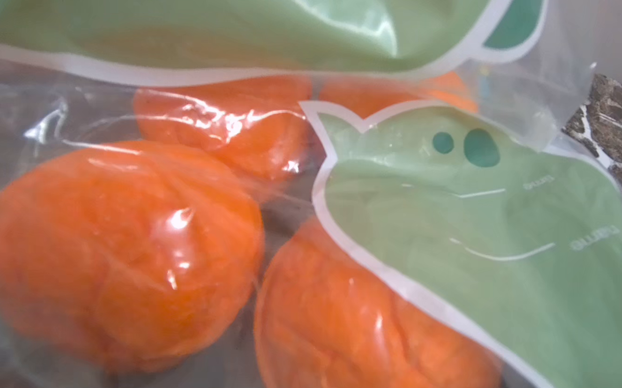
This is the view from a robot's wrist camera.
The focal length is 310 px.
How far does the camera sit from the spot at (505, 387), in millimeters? About 79 mm.
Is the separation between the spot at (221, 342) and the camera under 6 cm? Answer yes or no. no
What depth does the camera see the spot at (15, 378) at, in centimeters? Its depth is about 11.3 cm.
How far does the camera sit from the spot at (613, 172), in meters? About 0.206 m from the camera.
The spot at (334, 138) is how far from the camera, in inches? I'd say 4.9 in.
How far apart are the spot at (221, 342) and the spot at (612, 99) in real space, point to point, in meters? approx 0.389 m
